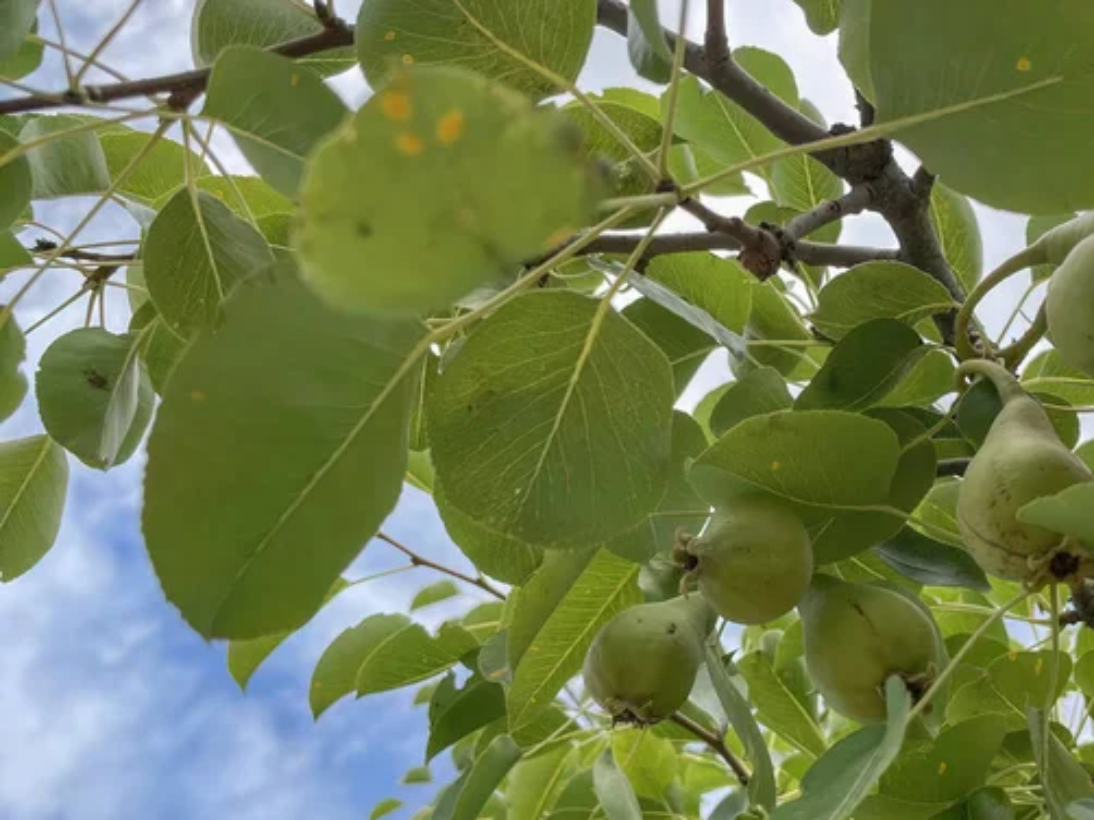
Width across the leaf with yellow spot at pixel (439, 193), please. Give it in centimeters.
About 4.2 cm.

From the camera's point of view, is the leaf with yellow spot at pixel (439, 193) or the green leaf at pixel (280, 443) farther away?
The green leaf is further.

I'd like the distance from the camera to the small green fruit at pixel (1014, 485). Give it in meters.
Roughly 0.286 m from the viewpoint.

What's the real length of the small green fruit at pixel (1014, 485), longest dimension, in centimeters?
Roughly 3.9 cm at its longest.

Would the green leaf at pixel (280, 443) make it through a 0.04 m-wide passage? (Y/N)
N

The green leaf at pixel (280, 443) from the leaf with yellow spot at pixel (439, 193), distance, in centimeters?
6.4 cm or so.

